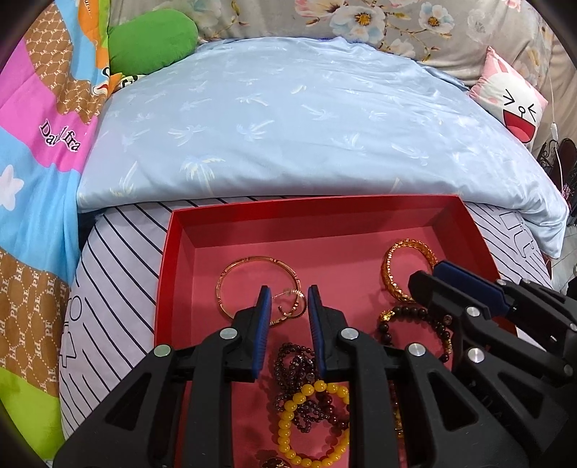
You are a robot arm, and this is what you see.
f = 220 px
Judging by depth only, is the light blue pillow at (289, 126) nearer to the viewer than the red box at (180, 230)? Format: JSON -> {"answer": false}
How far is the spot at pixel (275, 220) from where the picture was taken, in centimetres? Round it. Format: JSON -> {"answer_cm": 16}
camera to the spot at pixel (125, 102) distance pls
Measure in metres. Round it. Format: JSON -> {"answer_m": 0.30}
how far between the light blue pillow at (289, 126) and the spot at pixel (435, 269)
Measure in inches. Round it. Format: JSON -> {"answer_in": 8}
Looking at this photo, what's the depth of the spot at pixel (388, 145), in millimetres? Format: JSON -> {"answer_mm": 220}
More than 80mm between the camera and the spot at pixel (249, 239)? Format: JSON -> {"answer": true}
